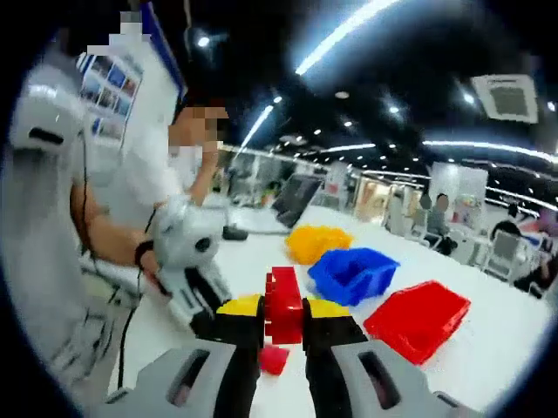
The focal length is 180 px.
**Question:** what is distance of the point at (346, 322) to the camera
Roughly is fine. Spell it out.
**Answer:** seven centimetres

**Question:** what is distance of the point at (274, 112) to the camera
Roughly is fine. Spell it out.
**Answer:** four hundred fifteen centimetres

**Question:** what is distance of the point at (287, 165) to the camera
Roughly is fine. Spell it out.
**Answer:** five hundred seventy-nine centimetres

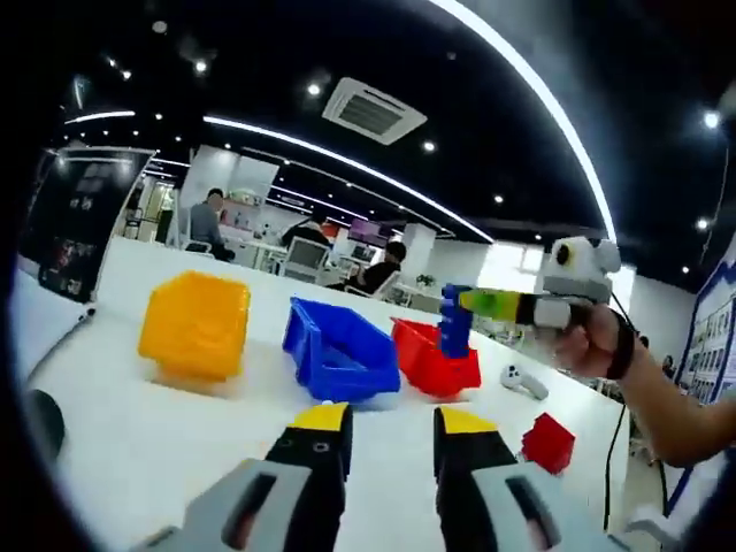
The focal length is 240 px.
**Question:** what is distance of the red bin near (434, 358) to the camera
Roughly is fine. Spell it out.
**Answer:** thirty-five centimetres

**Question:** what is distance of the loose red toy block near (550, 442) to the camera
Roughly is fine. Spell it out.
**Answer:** twenty centimetres

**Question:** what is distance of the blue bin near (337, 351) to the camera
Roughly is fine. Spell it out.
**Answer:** thirty-nine centimetres

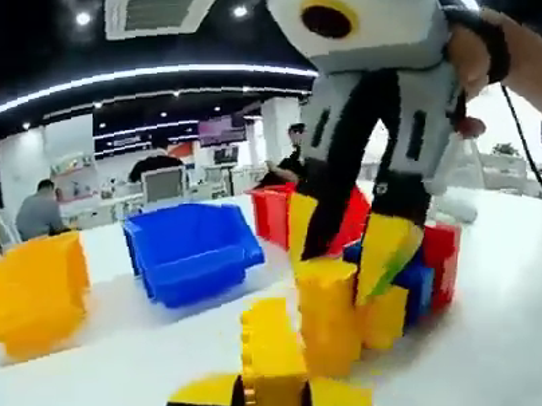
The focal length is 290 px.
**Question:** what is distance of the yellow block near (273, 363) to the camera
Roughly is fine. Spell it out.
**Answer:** ten centimetres

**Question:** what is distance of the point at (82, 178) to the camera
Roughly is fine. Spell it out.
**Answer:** three hundred twenty centimetres

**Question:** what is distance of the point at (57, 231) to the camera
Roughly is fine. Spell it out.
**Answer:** two hundred ten centimetres

